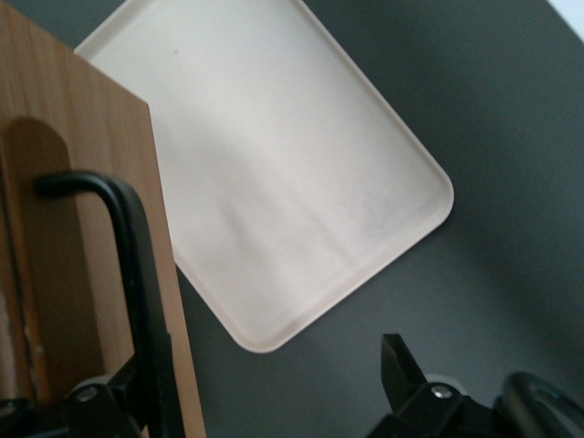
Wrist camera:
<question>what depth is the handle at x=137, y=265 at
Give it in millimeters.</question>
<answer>116 millimeters</answer>
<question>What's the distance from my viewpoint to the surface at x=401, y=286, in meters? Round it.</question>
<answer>0.35 meters</answer>
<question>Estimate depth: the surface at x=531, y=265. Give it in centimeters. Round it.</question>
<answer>34 centimeters</answer>
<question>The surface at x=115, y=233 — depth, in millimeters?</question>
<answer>117 millimeters</answer>
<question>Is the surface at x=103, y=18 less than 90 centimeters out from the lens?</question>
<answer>yes</answer>
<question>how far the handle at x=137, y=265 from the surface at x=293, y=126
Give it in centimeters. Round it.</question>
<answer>27 centimeters</answer>
